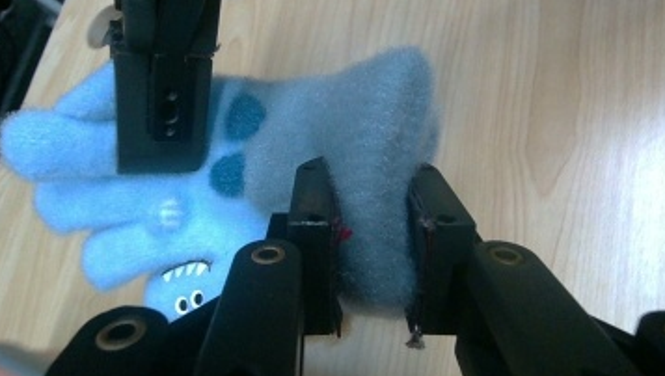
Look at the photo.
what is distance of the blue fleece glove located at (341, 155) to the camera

approx. 0.088 meters

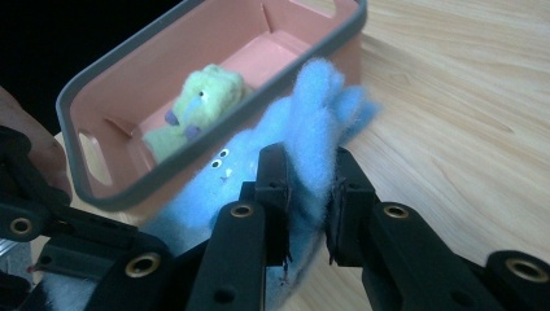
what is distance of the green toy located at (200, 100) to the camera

approx. 0.274 meters

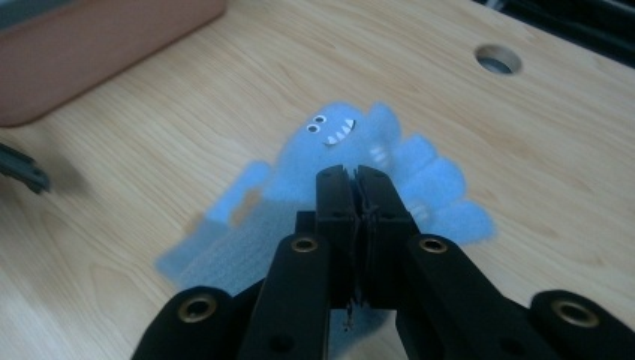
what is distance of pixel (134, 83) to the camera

approx. 0.296 meters

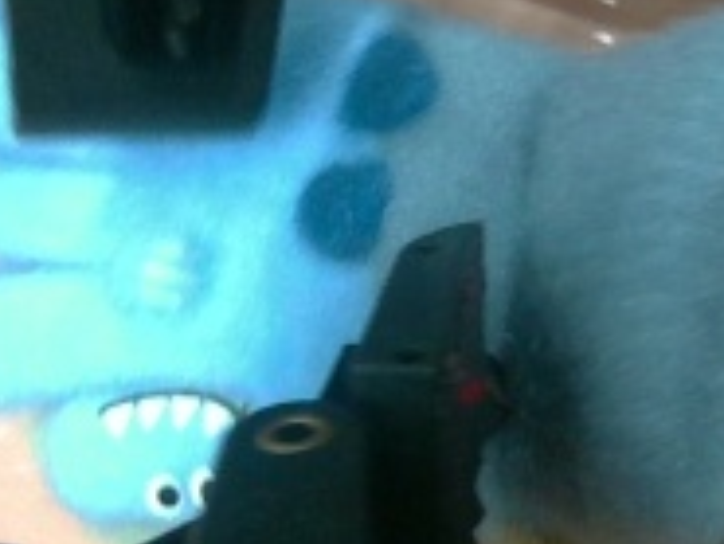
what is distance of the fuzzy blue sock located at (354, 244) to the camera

approx. 0.124 meters

